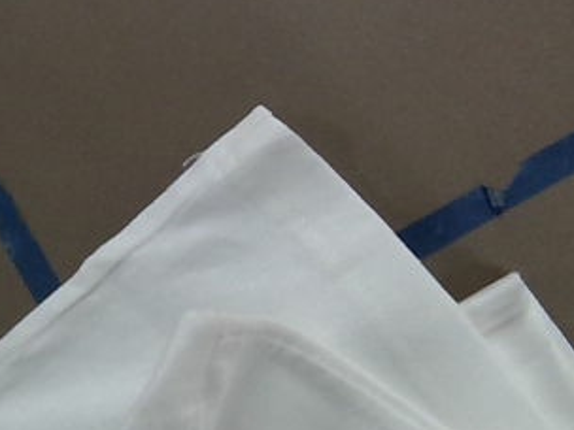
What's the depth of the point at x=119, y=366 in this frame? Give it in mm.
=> 252 mm
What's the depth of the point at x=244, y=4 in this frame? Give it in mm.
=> 260 mm
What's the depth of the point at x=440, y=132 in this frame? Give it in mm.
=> 252 mm
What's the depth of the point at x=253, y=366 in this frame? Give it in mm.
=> 248 mm
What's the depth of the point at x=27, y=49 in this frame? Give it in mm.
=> 266 mm
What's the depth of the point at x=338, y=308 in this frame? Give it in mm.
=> 247 mm
